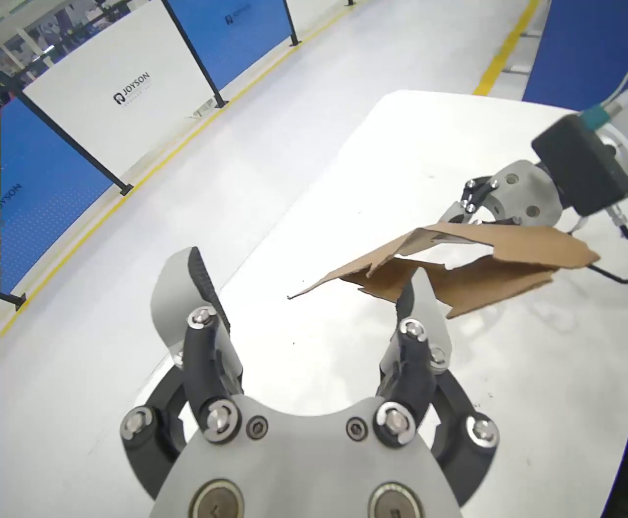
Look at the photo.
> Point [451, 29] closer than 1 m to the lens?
Nope
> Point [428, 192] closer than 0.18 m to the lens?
Nope
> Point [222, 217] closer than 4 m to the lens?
Yep
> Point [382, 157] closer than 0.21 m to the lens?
Nope
